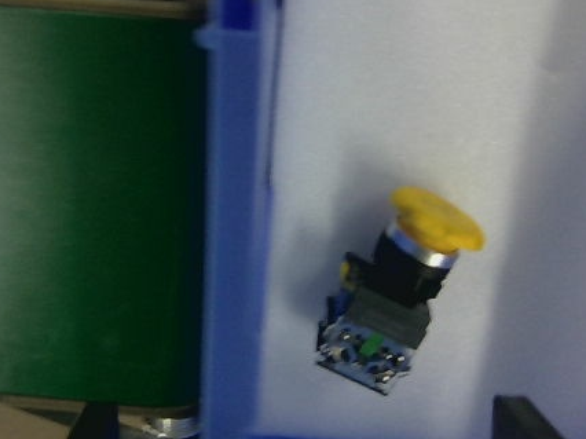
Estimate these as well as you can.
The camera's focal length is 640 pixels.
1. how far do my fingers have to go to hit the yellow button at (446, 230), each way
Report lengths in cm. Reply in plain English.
In gripper coordinates, the offset from the fingertips to the yellow button at (446, 230) is 5.8 centimetres right, 3.3 centimetres up and 7.9 centimetres forward.
